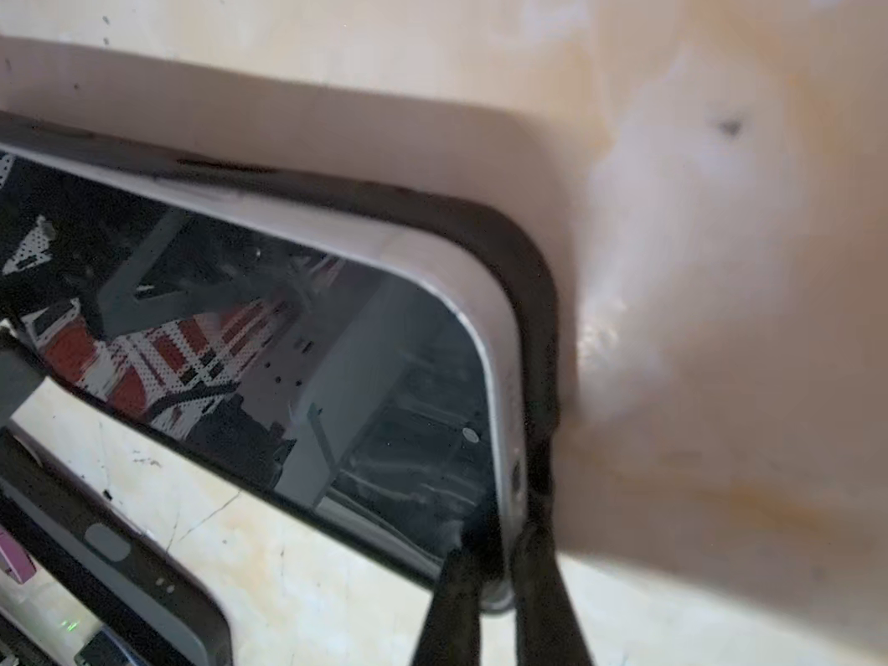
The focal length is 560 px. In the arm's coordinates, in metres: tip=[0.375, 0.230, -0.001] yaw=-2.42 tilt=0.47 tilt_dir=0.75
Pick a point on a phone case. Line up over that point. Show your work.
Phone case: pixel (532, 300)
Where the gripper would land: (504, 566)
Offset right in the picture ≈ 0.007 m
Offset up in the picture ≈ 0.056 m
Picture right, in the arm's axes = (cos(yaw), sin(yaw)) = (cos(-2.42), sin(-2.42)) = (-0.751, -0.661)
Picture up, in the arm's axes = (-sin(yaw), cos(yaw)) = (0.661, -0.751)
Move = offset right * picture right + offset up * picture up = 0.007 * (-0.751, -0.661) + 0.056 * (0.661, -0.751) = (0.032, -0.047) m
New position = tip + move = (0.375, 0.230) + (0.032, -0.047) = (0.407, 0.183) m
Length of the move = sqrt(0.032^2 + (-0.047)^2) = 0.057 m
Lined up before moving (within 0.02 m)? 0.057 >= 0.02, so no
